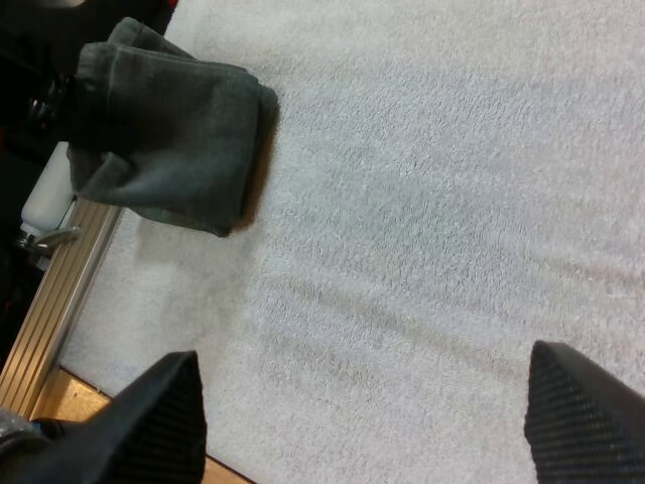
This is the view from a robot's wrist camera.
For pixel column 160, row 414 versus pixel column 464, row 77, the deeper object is pixel column 464, row 77.
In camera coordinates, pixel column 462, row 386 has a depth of 0.401 metres.
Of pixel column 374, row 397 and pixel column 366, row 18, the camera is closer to pixel column 374, row 397.
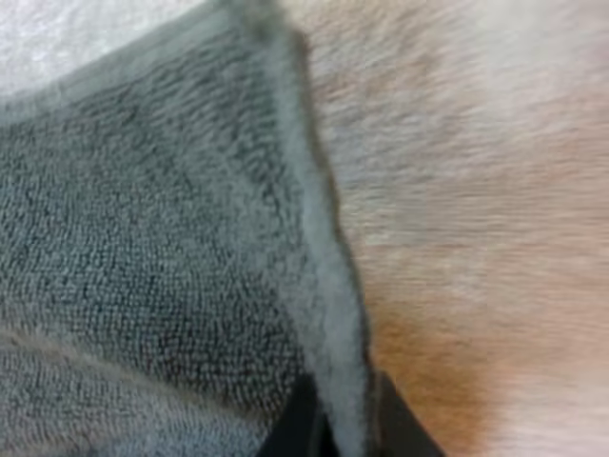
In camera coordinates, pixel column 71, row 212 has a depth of 0.161 metres.
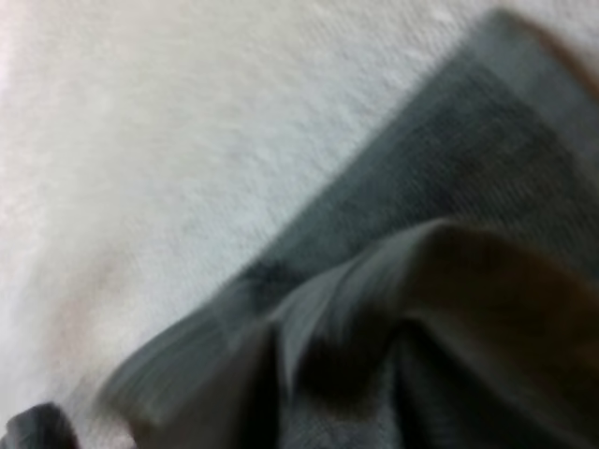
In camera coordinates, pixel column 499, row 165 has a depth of 0.114 metres.
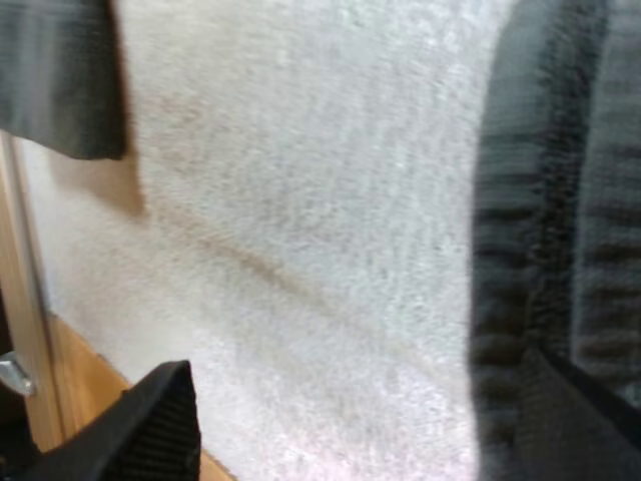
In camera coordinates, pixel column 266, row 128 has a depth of 0.250 metres.
